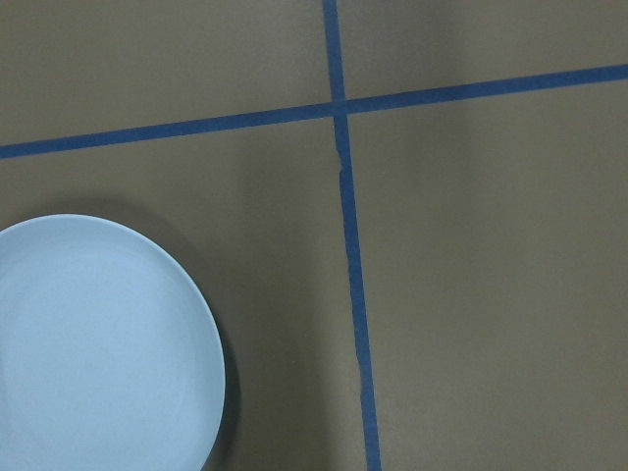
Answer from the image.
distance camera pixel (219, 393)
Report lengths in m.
0.312
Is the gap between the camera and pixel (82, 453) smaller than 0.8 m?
Yep
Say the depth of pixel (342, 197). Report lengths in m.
0.325
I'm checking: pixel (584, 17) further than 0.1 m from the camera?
Yep
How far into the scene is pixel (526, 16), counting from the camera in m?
0.310
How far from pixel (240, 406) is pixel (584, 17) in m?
0.364
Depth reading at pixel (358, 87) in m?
0.323
